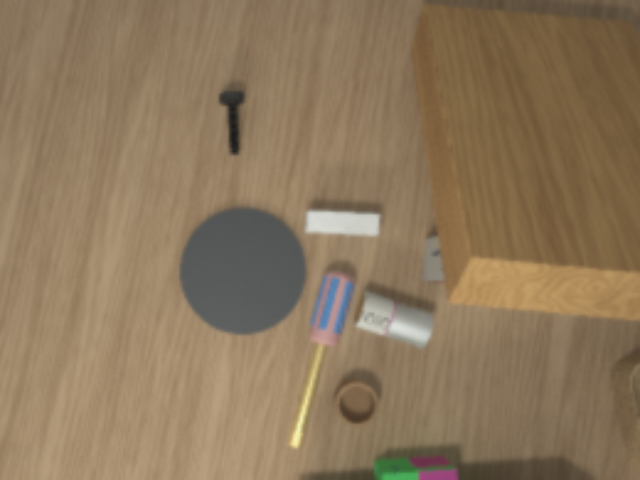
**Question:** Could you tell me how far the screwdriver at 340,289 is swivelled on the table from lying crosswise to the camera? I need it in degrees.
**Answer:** 74°.

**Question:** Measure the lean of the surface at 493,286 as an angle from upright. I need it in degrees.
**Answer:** 35°.

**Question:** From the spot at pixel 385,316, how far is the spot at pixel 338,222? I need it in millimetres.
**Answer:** 73 millimeters.

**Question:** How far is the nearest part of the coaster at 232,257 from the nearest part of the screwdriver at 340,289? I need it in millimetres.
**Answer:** 13 millimeters.

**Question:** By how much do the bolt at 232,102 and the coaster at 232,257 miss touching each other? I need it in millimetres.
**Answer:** 40 millimeters.

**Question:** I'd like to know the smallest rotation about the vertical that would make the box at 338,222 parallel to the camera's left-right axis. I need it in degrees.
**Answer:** 3°.

